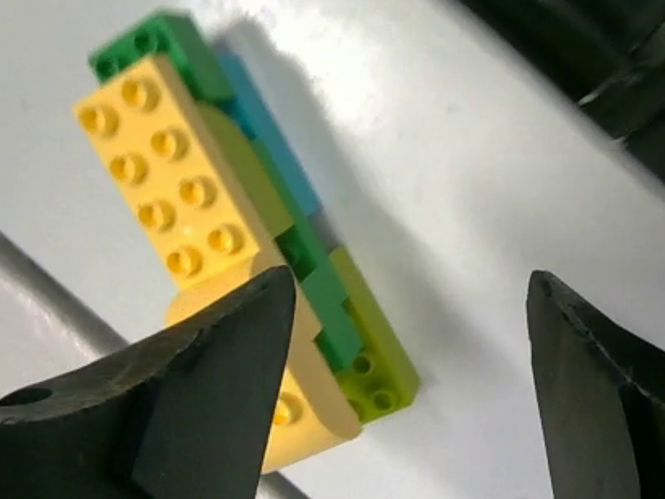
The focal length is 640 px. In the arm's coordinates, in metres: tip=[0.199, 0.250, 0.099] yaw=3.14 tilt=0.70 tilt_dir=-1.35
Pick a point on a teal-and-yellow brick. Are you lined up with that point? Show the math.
Teal-and-yellow brick: at (379, 381)
Going straight down, the gripper lands at: (460, 209)
Offset right in the image ≈ -0.026 m
Offset up in the image ≈ -0.062 m
Image right, in the arm's axes = (cos(yaw), sin(yaw)) = (cos(3.14), sin(3.14)) = (-1.000, 0.002)
Image up, in the arm's axes = (-sin(yaw), cos(yaw)) = (-0.002, -1.000)
Move = offset right × image right + offset up × image up = -0.026 × (-1.000, 0.002) + (-0.062) × (-0.002, -1.000) = (0.026, 0.062) m
Goal = tip + move = (0.199, 0.250) + (0.026, 0.062) = (0.225, 0.312) m
Length of the move = √(0.026² + 0.062²) = 0.067 m
Lined up (within 0.02 m)? 0.067 ≥ 0.02, so no
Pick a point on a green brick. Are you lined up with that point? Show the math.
Green brick: at (166, 31)
Going straight down, the gripper lands at: (460, 209)
Offset right in the image ≈ -0.086 m
Offset up in the image ≈ 0.060 m
Image right, in the arm's axes = (cos(yaw), sin(yaw)) = (cos(3.14), sin(3.14)) = (-1.000, 0.002)
Image up, in the arm's axes = (-sin(yaw), cos(yaw)) = (-0.002, -1.000)
Move = offset right × image right + offset up × image up = -0.086 × (-1.000, 0.002) + 0.060 × (-0.002, -1.000) = (0.086, -0.060) m
Goal = tip + move = (0.199, 0.250) + (0.086, -0.060) = (0.285, 0.190) m
Length of the move = √(0.086² + (-0.060)²) = 0.105 m
Lined up (within 0.02 m)? 0.105 ≥ 0.02, so no
